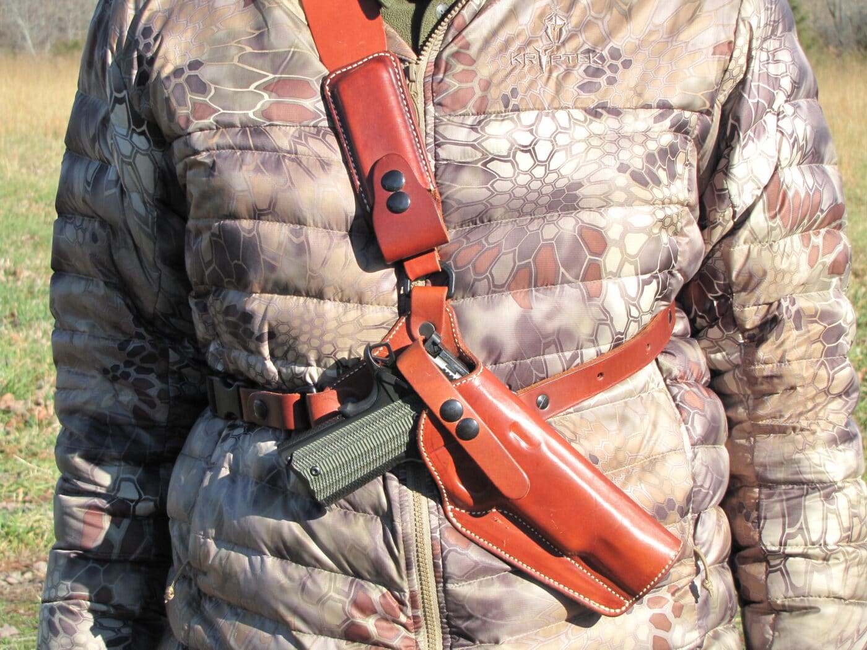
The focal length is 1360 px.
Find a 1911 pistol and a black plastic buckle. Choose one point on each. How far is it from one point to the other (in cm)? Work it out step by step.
1911 pistol: pixel (366, 429), depth ≈ 89.8 cm
Black plastic buckle: pixel (431, 278), depth ≈ 91.8 cm
Gap in the image plane ≈ 10.9 cm
Depth gap = 91.8 − 89.8 = 2.0 cm
Distance = √(gap in the image plane² + depth gap²) = √(10.9² + 2.0²) = 11.1 cm
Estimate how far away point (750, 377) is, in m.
1.023
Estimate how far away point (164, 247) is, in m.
0.997
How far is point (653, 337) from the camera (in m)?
0.958
